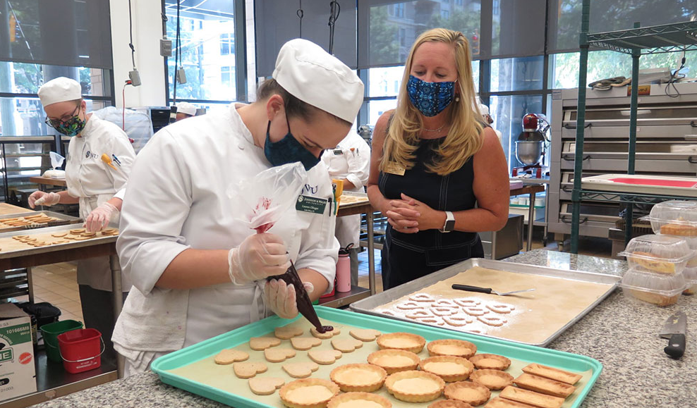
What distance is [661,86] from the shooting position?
17.8 feet

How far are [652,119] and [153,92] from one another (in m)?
6.67

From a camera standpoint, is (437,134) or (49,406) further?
(437,134)

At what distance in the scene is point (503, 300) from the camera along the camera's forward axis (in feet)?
4.73

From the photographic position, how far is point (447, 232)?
178cm

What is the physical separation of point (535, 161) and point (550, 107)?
1.21 m

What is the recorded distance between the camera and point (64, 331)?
299cm

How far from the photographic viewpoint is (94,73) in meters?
7.65

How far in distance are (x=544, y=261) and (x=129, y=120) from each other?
6.16 meters

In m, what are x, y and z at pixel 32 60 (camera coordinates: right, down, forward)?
(-4.00, -1.83, 6.84)

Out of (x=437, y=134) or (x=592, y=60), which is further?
(x=592, y=60)

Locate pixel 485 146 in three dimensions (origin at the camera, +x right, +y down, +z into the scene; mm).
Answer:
(447, -188, 1748)

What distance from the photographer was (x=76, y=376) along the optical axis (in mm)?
2794

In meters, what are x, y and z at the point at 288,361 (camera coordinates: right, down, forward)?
(-0.12, 0.31, 1.06)

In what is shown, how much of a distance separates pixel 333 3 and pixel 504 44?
12.4 ft

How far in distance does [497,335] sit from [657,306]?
1.69 ft

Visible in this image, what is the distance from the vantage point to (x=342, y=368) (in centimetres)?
99

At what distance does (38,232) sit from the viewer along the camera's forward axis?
3.00 metres

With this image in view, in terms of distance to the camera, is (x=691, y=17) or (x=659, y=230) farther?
(x=691, y=17)

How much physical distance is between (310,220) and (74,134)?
2529 mm

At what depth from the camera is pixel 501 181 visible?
178 centimetres

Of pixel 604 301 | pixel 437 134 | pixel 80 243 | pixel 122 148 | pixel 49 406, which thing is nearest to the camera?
pixel 49 406

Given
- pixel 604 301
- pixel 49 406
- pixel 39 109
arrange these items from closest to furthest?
pixel 49 406 → pixel 604 301 → pixel 39 109
